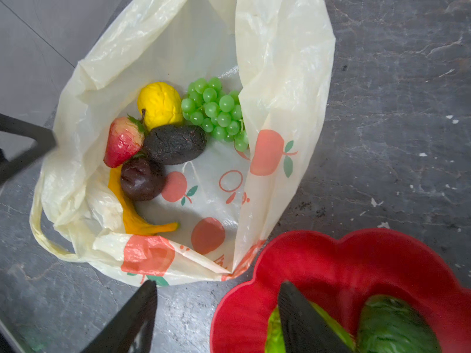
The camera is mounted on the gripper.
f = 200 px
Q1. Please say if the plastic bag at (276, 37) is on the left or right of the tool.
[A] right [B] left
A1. A

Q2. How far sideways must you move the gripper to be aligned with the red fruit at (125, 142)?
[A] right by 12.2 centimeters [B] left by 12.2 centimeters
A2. B

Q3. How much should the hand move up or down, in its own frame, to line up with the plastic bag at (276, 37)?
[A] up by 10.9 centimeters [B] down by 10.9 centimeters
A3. A

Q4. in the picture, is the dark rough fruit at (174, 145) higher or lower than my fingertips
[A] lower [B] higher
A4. B

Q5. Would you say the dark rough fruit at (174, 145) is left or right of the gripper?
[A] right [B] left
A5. B

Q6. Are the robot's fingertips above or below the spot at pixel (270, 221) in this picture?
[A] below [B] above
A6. A

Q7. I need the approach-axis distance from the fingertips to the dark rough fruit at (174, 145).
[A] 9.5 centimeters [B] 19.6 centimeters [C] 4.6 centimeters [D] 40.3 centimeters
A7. B

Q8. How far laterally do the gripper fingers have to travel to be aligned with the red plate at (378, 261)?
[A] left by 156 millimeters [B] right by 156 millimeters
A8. B

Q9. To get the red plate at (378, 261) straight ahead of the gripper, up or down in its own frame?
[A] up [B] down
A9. B

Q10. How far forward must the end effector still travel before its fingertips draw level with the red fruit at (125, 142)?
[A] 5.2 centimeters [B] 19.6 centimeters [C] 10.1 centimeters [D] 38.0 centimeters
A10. B

